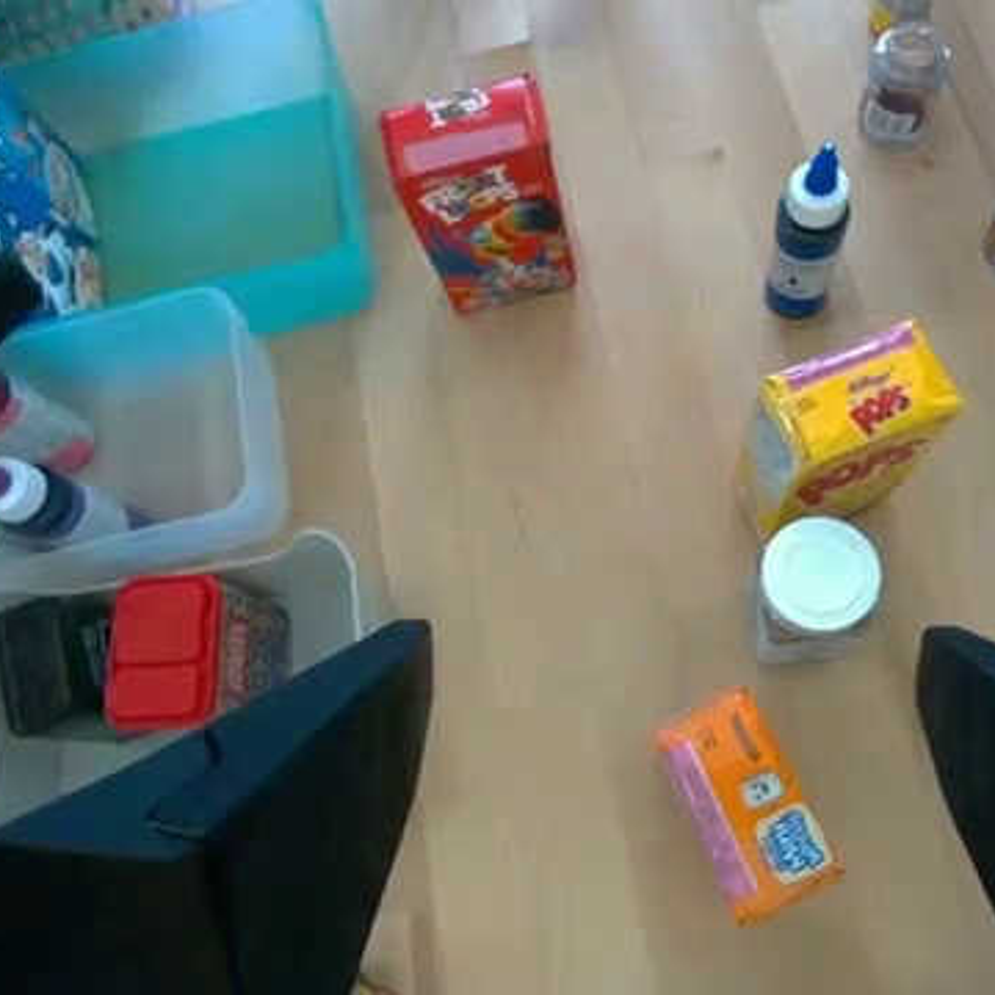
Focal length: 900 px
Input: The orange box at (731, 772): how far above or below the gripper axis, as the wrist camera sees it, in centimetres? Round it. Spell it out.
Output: Down: thirteen centimetres
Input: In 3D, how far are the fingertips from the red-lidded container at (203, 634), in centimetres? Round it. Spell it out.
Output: Thirty-three centimetres
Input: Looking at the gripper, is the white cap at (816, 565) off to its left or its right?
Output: Right
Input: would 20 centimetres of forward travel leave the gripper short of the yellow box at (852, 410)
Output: Yes
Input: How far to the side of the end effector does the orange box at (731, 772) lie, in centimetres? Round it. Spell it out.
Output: Right: four centimetres
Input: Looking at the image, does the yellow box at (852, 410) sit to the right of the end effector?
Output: Yes
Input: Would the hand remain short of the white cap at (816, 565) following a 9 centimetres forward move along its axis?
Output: Yes
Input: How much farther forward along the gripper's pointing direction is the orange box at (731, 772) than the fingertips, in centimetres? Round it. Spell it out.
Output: Sixteen centimetres
